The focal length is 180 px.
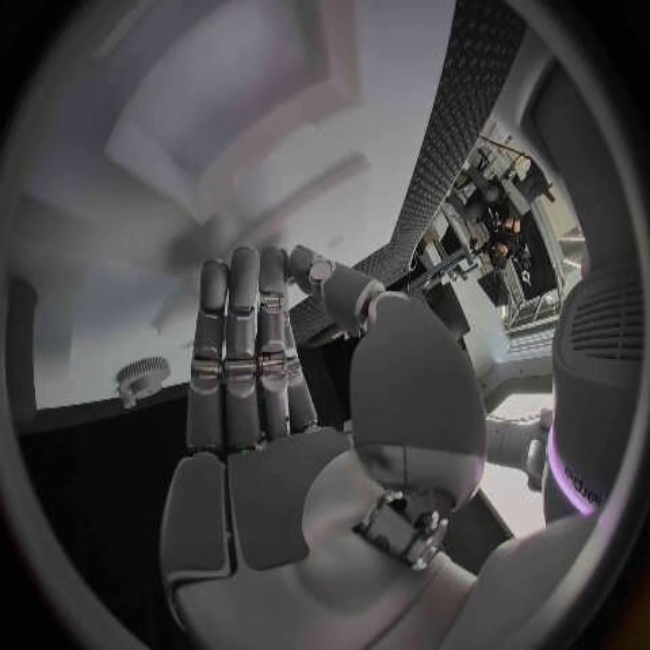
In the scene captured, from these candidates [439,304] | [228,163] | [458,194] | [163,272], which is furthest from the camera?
[458,194]

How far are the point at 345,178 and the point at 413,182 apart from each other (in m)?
0.09

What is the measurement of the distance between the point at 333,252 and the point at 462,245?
1155 millimetres

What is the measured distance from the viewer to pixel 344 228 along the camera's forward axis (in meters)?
0.15

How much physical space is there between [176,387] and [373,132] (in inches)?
16.29

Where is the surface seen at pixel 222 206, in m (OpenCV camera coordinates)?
(-0.047, -0.045, 0.072)

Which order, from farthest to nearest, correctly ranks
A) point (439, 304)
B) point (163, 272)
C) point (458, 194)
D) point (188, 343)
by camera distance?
1. point (458, 194)
2. point (439, 304)
3. point (188, 343)
4. point (163, 272)

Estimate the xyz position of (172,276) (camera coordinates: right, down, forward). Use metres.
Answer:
(-0.088, -0.022, 0.085)

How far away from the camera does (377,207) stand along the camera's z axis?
146mm

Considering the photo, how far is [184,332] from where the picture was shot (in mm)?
140

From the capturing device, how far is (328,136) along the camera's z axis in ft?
0.22

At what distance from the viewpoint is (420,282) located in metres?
0.98

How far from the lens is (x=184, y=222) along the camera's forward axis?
6.5 cm

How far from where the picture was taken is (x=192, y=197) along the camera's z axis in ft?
0.19

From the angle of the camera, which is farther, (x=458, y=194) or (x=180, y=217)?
(x=458, y=194)

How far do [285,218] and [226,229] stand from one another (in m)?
0.04

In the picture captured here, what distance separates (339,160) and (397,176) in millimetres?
65

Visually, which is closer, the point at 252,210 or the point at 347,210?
the point at 252,210

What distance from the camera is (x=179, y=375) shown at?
0.22 meters

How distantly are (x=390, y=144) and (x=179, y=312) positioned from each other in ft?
0.57

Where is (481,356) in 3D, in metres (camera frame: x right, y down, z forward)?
(3.050, 0.502, 2.606)

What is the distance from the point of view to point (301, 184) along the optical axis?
86mm
